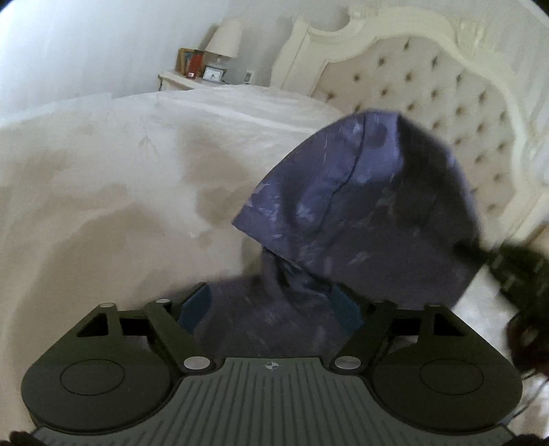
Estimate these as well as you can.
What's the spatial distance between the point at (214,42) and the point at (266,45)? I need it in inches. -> ~12.9 inches
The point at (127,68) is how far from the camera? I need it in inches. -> ~37.4 inches
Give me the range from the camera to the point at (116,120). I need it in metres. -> ~0.440 metres
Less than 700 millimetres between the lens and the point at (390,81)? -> no
